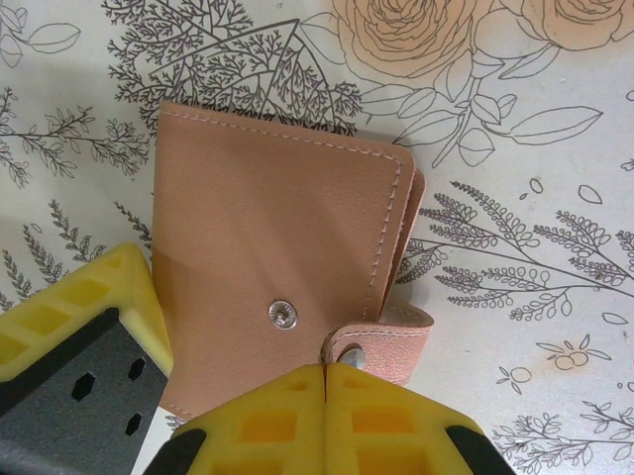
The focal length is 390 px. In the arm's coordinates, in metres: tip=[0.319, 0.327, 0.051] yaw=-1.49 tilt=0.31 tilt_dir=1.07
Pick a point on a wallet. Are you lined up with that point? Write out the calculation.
Wallet: at (282, 225)
Going straight down, the gripper lands at: (335, 359)
Offset right in the image ≈ -0.017 m
Offset up in the image ≈ 0.033 m
Image right, in the arm's axes = (cos(yaw), sin(yaw)) = (cos(-1.49), sin(-1.49)) = (0.081, -0.997)
Image up, in the arm's axes = (-sin(yaw), cos(yaw)) = (0.997, 0.081)
Move = offset right * image right + offset up * image up = -0.017 * (0.081, -0.997) + 0.033 * (0.997, 0.081) = (0.032, 0.020) m
New position = tip + move = (0.319, 0.327) + (0.032, 0.020) = (0.351, 0.347) m
Length of the move = sqrt(0.032^2 + 0.020^2) = 0.038 m
Lined up (within 0.02 m)? 0.038 >= 0.02, so no
